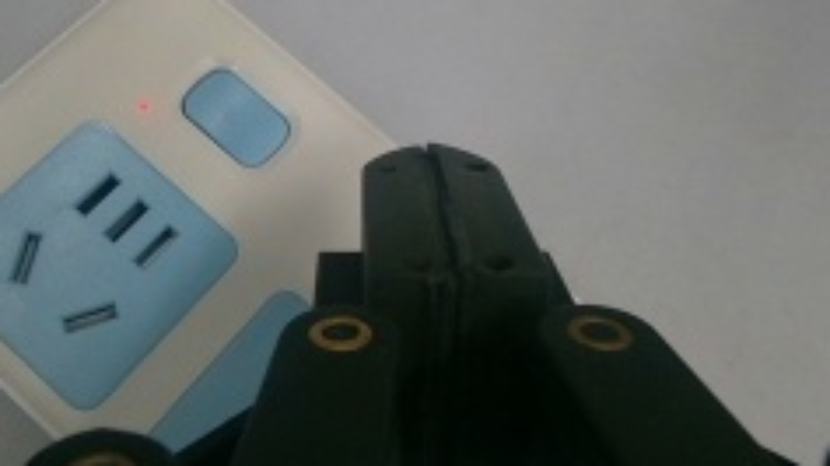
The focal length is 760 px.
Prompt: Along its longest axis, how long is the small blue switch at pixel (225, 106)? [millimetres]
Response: 19 mm

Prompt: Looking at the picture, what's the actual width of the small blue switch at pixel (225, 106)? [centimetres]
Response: 1.2 cm

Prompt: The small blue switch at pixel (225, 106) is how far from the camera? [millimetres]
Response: 133 mm

